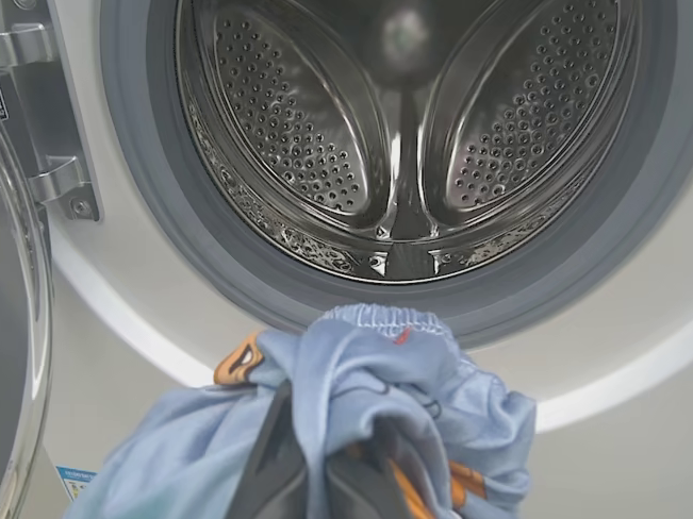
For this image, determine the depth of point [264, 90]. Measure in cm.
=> Approximately 68.8 centimeters.
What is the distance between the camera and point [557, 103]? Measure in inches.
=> Maybe 25.2 inches.
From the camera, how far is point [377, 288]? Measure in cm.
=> Maybe 37.6 centimeters.
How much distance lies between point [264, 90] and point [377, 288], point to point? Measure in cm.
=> Straight line: 41.0 centimeters.
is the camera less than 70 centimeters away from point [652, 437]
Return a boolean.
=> true
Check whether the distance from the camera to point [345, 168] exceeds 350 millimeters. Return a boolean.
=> true
